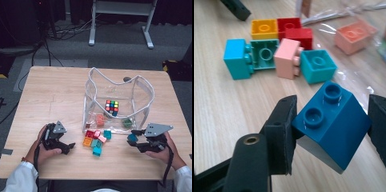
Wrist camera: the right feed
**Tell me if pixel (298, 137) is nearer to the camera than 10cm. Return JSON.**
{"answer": true}

